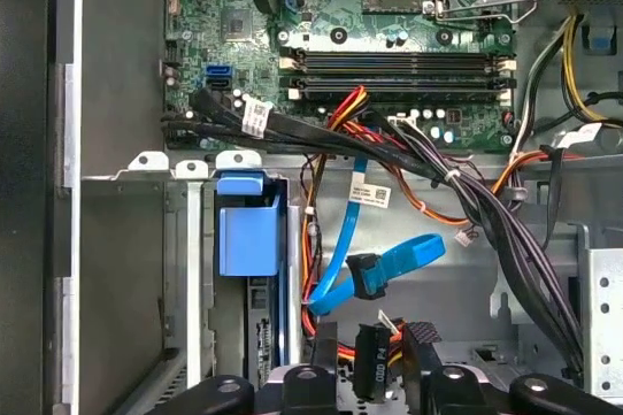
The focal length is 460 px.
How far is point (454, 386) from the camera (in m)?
0.108
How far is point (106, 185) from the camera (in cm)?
23.3
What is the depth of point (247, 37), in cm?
31.6
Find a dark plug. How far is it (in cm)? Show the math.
Position in the image: (369, 376)
Endpoints: (369, 401), (374, 325)
Apparent size = √((374 − 369)² + (401 − 325)²) = 76 px
Actual size ≈ 2.5 cm
Distance from the camera = focal length × actual size ÷ apparent size = 460 × 2.5 ÷ 76 = 15.1 cm
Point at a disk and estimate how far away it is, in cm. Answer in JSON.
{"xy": [248, 233], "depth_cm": 17.5}
